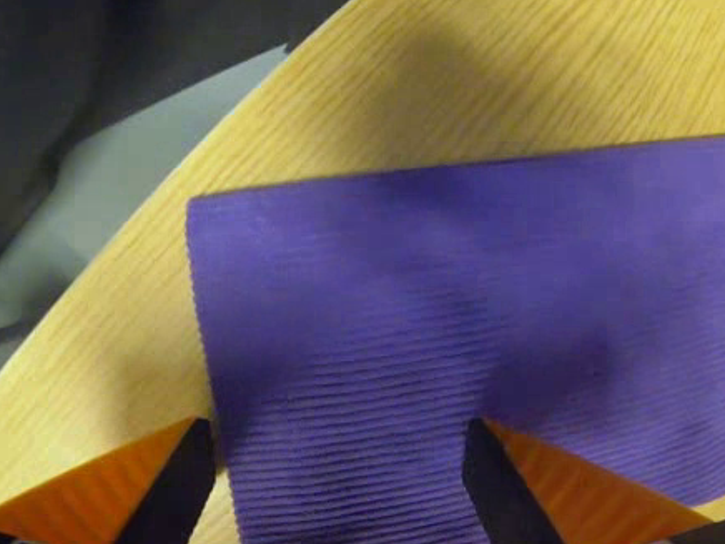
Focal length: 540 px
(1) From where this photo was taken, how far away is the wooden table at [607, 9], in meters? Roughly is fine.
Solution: 0.15 m.
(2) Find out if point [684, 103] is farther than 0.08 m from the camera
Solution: Yes.
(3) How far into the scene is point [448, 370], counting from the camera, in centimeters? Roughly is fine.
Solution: 14 cm.
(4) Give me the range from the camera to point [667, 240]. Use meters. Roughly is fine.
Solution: 0.15 m.
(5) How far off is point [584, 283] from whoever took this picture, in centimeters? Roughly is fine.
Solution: 14 cm.
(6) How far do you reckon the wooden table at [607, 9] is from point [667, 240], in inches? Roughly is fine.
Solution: 4 in.
